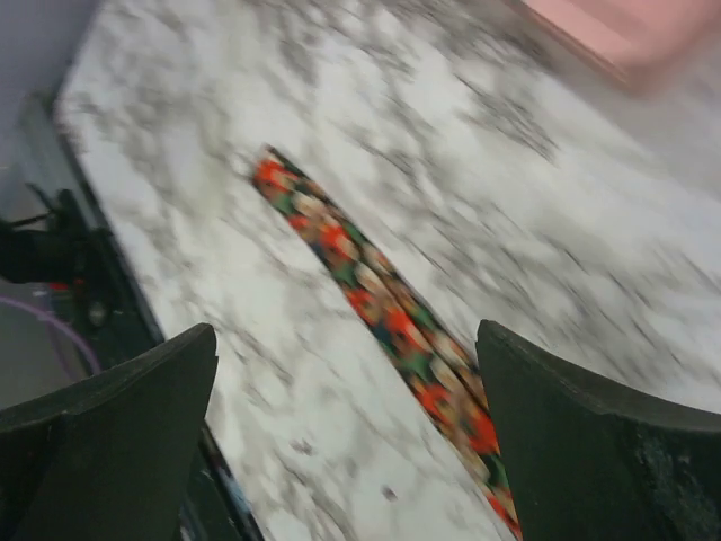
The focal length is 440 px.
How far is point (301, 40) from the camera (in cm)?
37.8
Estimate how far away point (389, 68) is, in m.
0.331
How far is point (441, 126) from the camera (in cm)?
30.8
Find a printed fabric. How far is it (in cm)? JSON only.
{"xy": [429, 360], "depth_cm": 30.1}
